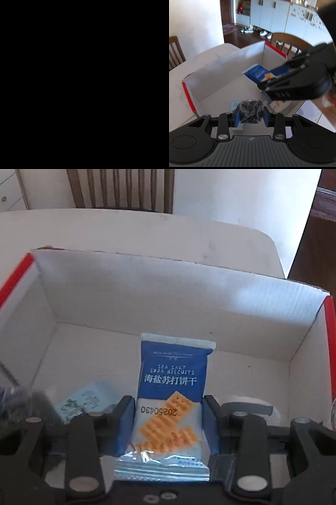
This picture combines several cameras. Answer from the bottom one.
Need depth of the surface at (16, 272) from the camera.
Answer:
0.213m
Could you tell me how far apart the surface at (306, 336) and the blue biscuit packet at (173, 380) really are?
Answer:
0.162m
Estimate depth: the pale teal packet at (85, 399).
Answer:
0.218m
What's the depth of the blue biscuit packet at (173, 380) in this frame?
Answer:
0.123m
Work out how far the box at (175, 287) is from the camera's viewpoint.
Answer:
0.229m
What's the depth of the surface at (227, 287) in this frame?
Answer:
0.216m
